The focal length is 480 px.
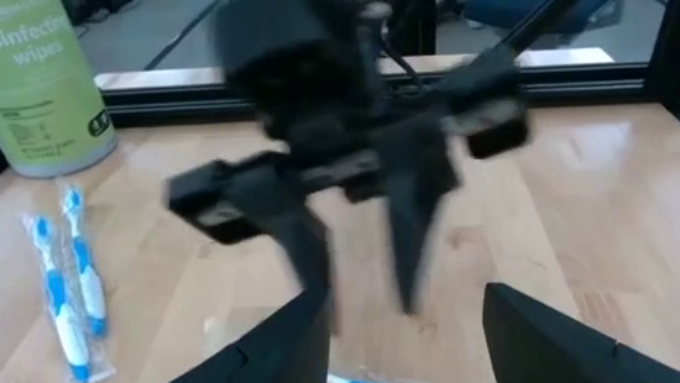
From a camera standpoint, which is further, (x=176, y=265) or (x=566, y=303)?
(x=176, y=265)

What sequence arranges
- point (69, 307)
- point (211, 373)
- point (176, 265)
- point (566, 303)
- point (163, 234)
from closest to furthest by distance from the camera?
1. point (211, 373)
2. point (566, 303)
3. point (69, 307)
4. point (176, 265)
5. point (163, 234)

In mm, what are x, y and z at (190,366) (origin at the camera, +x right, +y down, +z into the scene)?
(-93, 110, 295)

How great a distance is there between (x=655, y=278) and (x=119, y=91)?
24.18 inches

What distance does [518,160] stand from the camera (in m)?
0.45

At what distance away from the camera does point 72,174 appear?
49.9 cm

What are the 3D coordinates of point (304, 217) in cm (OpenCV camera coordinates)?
(-1.6, 1.2, 22.6)

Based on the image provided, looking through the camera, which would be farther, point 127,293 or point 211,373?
point 127,293

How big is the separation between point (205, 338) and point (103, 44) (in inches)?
151.52

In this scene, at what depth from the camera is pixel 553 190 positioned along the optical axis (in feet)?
1.33

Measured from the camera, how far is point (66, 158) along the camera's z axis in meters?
0.49

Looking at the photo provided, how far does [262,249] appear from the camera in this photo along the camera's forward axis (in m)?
0.38

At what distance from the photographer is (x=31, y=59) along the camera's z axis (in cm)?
43.8

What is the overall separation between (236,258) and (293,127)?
178mm

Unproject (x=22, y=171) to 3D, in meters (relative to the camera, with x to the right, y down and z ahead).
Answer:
(-0.323, -0.019, 0.495)

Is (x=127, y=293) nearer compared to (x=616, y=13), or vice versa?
(x=127, y=293)

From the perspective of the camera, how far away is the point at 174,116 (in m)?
0.57

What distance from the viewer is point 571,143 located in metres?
0.46

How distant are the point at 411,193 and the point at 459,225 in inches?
7.63

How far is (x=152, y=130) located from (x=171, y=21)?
12.280 feet

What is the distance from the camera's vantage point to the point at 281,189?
0.726 feet

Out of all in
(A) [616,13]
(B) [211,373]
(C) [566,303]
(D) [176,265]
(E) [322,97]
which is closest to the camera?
(B) [211,373]

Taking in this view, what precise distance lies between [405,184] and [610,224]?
250 millimetres
